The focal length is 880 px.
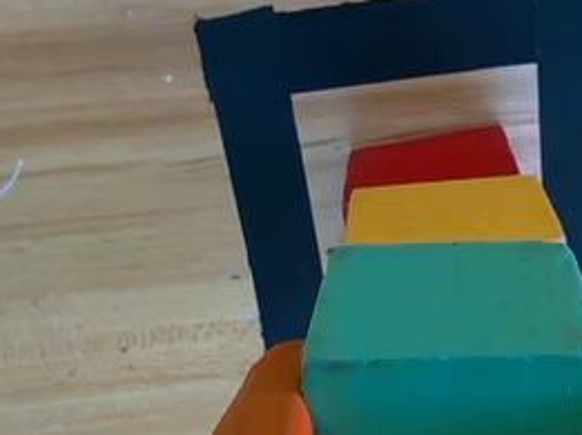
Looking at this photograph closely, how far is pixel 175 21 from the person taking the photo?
0.23m

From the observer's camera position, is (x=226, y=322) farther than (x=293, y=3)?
Yes

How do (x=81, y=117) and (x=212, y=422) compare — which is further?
(x=212, y=422)

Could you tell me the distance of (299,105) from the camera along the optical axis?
0.753 feet

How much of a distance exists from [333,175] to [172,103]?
4.5 centimetres

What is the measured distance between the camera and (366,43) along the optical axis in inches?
8.73

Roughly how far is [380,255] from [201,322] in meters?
0.13

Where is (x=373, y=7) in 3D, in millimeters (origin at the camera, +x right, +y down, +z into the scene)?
(20, -50, 218)

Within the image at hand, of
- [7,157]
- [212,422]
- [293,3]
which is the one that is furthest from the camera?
[212,422]

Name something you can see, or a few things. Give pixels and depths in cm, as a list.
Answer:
- green cube [458, 411]: 11.3 cm

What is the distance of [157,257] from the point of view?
25.1 centimetres

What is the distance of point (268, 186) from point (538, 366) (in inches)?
5.41

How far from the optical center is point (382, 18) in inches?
8.62

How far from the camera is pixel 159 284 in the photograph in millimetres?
254

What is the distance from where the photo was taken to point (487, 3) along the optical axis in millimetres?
214

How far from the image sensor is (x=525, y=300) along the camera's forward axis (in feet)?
0.40

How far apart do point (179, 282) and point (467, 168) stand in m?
0.09

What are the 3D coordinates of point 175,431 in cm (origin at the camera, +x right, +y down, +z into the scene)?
(-3.6, 6.7, 27.2)
